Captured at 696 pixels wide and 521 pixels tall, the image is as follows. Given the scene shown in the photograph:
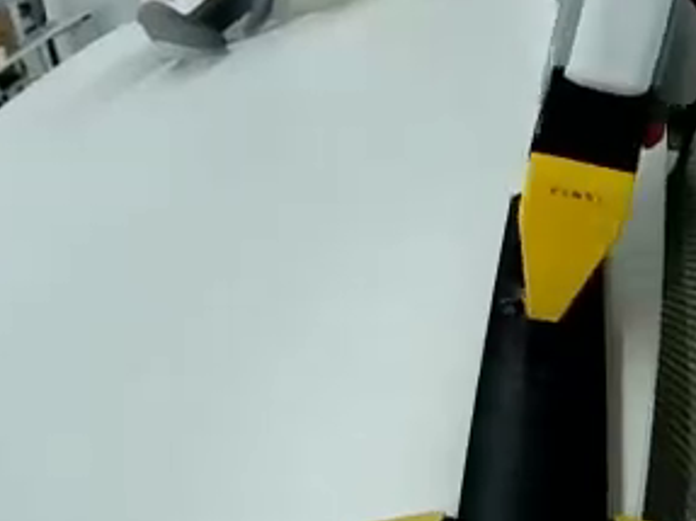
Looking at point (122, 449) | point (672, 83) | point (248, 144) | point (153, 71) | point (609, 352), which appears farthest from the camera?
point (153, 71)

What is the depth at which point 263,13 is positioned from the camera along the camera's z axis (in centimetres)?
55.5

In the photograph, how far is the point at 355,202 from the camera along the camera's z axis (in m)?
0.244

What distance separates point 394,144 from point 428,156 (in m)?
0.025

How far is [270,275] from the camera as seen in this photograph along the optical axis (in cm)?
21.9

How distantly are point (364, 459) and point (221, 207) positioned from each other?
16.9 centimetres

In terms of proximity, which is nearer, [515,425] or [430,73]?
[515,425]

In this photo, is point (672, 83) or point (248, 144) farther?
point (248, 144)

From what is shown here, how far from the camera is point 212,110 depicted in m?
0.388

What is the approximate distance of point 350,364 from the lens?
6.83 inches

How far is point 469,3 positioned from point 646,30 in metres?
0.440

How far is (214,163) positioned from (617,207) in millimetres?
259

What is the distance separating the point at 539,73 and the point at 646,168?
13.2 cm

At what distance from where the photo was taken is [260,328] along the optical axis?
0.198m

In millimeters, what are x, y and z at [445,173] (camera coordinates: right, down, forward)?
(46, -42, 243)

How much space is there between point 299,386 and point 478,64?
0.270 m

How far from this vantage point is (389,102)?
31.9 cm

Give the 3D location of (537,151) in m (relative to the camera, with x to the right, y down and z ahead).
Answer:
(0.044, -0.026, 0.113)

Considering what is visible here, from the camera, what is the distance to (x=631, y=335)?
14.5cm

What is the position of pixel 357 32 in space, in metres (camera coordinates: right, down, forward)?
(-0.003, -0.213, 0.457)

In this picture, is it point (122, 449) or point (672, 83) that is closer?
point (672, 83)

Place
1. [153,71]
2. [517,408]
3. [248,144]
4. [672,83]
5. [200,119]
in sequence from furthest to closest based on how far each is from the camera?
[153,71]
[200,119]
[248,144]
[517,408]
[672,83]

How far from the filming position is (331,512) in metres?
0.136
